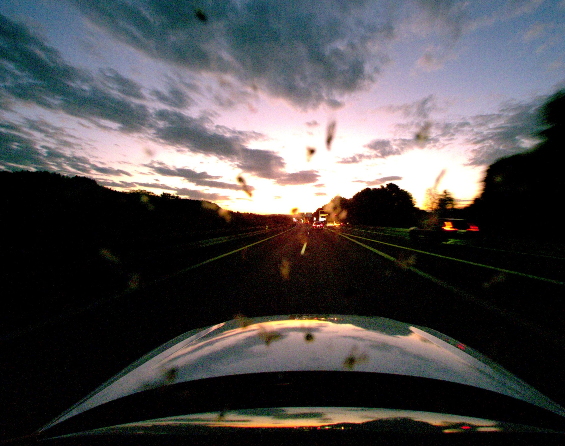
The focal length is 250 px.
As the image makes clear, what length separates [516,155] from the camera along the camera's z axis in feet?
63.6

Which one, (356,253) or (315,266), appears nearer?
(315,266)

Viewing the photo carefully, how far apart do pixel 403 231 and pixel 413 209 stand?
44.6m

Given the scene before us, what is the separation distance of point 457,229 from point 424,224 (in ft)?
9.27

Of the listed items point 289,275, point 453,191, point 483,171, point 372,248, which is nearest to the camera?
point 289,275

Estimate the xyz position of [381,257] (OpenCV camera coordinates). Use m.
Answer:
(4.04, 1.37, 9.86)

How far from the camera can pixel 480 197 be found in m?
21.9

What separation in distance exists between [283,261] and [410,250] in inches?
258

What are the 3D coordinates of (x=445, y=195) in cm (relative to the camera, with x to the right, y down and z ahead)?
(2272, -386, 3301)

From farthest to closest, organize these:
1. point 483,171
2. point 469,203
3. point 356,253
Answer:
point 469,203 > point 483,171 > point 356,253

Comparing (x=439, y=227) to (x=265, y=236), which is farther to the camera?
(x=265, y=236)

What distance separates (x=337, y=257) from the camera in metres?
10.4

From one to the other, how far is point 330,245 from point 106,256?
431 inches

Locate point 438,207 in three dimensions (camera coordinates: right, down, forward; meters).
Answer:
(21.89, -2.19, 33.14)

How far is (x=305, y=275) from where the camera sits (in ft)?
23.0

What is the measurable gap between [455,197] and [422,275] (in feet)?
110

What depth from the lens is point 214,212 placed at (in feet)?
58.5

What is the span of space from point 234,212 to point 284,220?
3784 centimetres

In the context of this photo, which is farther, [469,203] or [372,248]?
[469,203]

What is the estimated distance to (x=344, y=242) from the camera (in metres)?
16.8

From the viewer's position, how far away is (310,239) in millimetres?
21164

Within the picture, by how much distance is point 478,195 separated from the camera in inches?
881

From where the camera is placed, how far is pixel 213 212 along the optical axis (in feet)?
58.3
